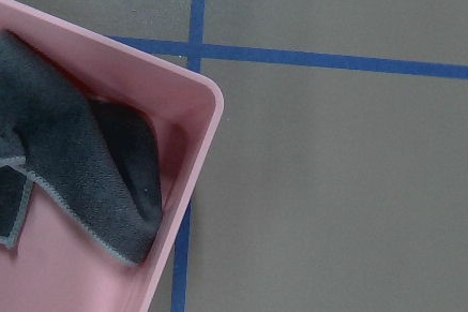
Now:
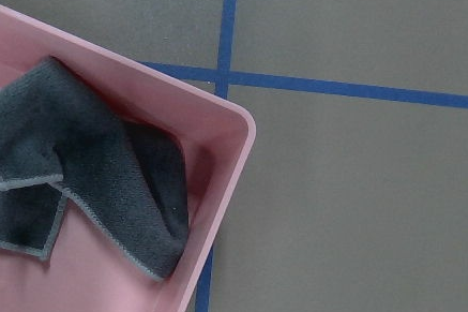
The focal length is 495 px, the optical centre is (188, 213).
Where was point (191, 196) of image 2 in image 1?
[164, 177]
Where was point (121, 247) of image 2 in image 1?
[91, 232]
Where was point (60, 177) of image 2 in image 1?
[22, 159]
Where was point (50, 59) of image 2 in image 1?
[4, 32]
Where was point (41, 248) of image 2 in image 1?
[7, 235]
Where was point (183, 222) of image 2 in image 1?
[156, 204]
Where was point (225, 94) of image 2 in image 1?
[198, 69]
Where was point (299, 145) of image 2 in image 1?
[277, 120]
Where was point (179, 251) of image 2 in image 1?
[152, 234]
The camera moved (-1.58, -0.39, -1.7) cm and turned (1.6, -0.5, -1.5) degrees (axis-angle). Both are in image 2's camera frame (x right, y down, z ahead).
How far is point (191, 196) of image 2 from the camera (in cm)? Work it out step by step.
In image 1: (164, 177)
Lens distortion: small
Without the rotation = (164, 177) rotated by (-1.6, 0.5, 1.5) degrees = (169, 190)
Disparity in x = 169 − 191 = -22 px
Pixels from centre = 169 − 188 = -19 px
Depth = (focal length × move right − pixels from centre × move ahead) ÷ disparity = (495 × (-1.58) − (-19) × (-1.7)) ÷ (-22) = (-782.1 − 32.3) ÷ (-22) = -814.4 ÷ (-22) = 37.0 cm
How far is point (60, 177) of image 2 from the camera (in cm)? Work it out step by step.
In image 1: (22, 159)
Lens distortion: small
Without the rotation = (22, 159) rotated by (-1.6, 0.5, 1.5) degrees = (29, 169)
Disparity in x = 29 − 60 = -31 px
Pixels from centre = 29 − 188 = -159 px
Depth = (focal length × move right − pixels from centre × move ahead) ÷ disparity = (495 × (-1.58) − (-159) × (-1.7)) ÷ (-31) = (-782.1 − 270.3) ÷ (-31) = -1052.4 ÷ (-31) = 33.9 cm
